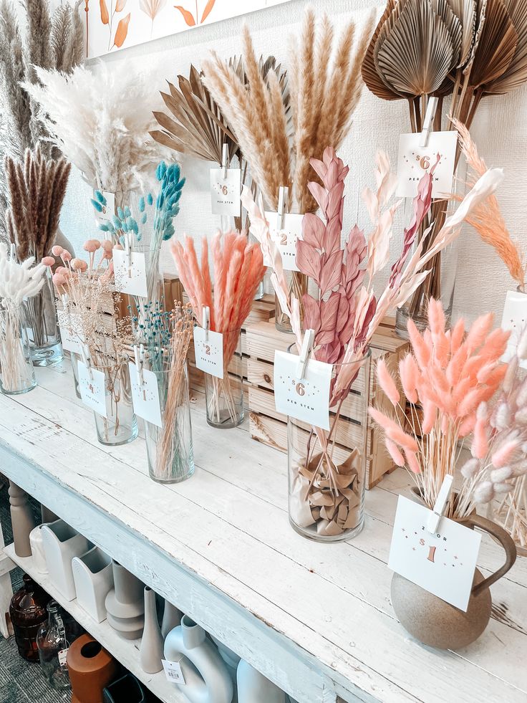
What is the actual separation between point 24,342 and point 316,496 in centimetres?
114

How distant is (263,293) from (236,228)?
183 millimetres

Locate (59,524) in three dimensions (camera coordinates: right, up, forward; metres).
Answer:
(-0.54, -0.45, 1.49)

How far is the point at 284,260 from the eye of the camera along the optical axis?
1087mm

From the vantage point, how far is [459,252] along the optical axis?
110cm

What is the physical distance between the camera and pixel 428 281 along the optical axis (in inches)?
40.6

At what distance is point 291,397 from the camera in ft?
2.92

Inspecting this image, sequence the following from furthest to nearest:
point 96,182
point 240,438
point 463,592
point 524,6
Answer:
1. point 96,182
2. point 240,438
3. point 524,6
4. point 463,592

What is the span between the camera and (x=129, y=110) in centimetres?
142

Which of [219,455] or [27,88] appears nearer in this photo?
[219,455]

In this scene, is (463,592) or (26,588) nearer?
(463,592)

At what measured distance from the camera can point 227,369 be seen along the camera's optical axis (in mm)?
1303

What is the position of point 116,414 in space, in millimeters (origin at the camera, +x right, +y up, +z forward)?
(-332, -142, 1278)

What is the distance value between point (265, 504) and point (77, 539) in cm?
64

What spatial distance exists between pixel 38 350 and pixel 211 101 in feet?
3.07

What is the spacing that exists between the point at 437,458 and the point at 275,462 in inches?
20.3

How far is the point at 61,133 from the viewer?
4.79 feet

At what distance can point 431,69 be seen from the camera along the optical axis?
35.1 inches

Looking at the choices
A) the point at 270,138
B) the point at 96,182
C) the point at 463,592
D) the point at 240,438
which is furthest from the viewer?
the point at 96,182

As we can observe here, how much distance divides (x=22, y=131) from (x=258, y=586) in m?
1.57

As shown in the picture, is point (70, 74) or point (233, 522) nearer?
point (233, 522)

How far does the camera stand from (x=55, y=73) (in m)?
1.42

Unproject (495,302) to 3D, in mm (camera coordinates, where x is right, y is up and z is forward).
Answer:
(446, 95, 1091)
